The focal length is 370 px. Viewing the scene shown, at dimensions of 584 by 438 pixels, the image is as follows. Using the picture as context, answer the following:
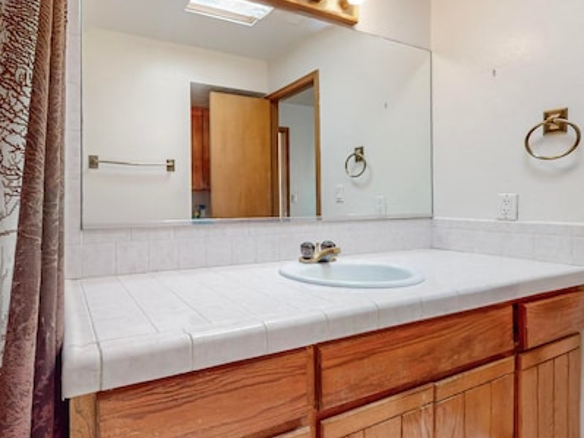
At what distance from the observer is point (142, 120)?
3.72ft

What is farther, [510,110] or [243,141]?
[510,110]

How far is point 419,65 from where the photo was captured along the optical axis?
6.26ft

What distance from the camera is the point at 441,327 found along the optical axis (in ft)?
3.40

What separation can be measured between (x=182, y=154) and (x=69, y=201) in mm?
402

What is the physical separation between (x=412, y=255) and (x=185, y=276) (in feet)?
3.34

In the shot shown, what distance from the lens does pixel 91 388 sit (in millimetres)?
535

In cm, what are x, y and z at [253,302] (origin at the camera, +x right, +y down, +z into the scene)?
(-10, 19, 86)

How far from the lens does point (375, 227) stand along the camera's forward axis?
1.74 metres

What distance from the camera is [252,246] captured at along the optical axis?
1.37 metres

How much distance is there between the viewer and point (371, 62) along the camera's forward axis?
176 cm

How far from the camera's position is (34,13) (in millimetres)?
429

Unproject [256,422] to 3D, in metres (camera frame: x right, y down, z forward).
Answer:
(-0.08, 0.39, 0.72)

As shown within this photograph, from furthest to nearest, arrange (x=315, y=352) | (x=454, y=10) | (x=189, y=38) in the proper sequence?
(x=454, y=10)
(x=189, y=38)
(x=315, y=352)

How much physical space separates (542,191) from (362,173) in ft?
2.15

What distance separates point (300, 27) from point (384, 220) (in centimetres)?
91

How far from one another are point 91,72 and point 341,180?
3.58 feet

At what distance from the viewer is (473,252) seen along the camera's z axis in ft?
5.85

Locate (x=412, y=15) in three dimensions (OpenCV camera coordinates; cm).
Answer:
(56, -99, 185)

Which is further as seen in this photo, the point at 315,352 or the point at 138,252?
the point at 138,252

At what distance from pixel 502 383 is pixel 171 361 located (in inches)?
40.7

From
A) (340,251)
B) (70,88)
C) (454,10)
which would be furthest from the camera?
(454,10)

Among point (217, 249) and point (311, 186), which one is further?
point (311, 186)
